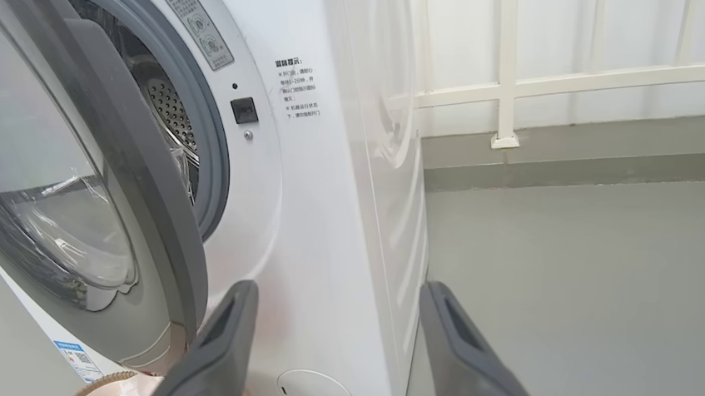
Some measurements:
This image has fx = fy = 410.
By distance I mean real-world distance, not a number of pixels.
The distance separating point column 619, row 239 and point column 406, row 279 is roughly 20.7 inches.
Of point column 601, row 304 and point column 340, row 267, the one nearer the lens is point column 340, row 267.
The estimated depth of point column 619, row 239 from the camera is 32.7 inches.
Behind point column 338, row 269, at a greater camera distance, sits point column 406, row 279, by 6.6 inches.
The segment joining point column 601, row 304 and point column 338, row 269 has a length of 20.3 inches.
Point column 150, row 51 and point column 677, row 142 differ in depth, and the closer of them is point column 150, row 51.
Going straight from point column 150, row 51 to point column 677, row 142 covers 44.7 inches.
